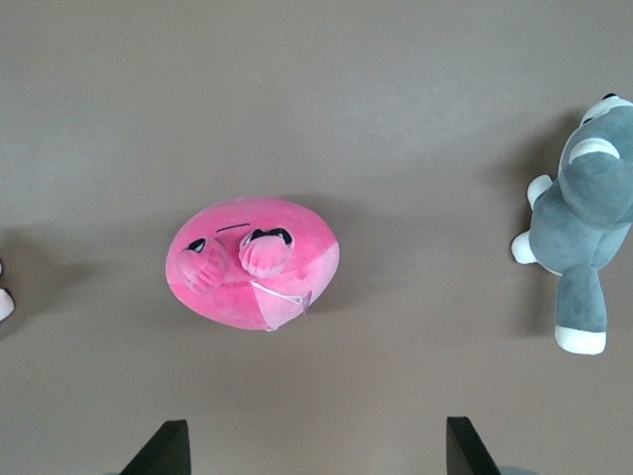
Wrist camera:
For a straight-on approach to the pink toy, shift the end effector 8 centimeters left and 2 centimeters up.
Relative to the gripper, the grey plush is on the right.
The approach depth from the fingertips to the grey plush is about 27 centimeters.
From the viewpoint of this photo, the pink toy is 42 centimeters away.
